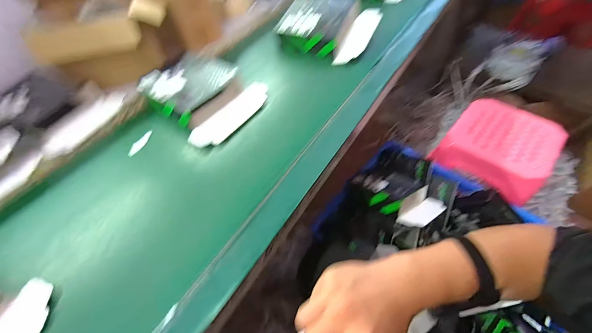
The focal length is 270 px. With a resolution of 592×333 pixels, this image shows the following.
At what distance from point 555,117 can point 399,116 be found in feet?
2.435

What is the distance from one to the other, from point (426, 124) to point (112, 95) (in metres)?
1.592

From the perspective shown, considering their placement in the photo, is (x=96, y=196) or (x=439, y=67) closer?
(x=96, y=196)

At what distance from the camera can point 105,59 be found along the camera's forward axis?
612 millimetres

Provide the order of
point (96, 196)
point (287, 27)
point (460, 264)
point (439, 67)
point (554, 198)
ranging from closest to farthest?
point (460, 264) < point (96, 196) < point (287, 27) < point (554, 198) < point (439, 67)

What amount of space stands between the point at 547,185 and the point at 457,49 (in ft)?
2.695

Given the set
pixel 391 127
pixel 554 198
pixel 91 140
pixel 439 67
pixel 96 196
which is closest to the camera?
pixel 96 196

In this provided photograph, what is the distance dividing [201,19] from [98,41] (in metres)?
0.247

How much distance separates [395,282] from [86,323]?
473mm

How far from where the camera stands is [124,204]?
52.3 cm

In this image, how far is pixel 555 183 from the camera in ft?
4.324

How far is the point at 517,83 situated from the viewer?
1.276 metres

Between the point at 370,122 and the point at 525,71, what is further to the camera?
the point at 370,122

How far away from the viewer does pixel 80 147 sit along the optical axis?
1.871 feet

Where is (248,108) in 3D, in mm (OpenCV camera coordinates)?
(-108, -132, 601)

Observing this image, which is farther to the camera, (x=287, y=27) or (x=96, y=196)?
(x=287, y=27)

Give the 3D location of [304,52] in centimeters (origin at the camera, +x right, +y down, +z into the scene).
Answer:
(2.5, -31.6, 73.8)

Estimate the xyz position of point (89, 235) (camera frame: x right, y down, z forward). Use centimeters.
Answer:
(-36.9, 12.3, 47.4)

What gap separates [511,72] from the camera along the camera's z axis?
128.5cm

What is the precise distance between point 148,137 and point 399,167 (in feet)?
2.438

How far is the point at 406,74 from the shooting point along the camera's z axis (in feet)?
5.290

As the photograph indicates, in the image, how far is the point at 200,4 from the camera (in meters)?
0.685

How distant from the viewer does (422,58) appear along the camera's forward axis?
150.6 cm
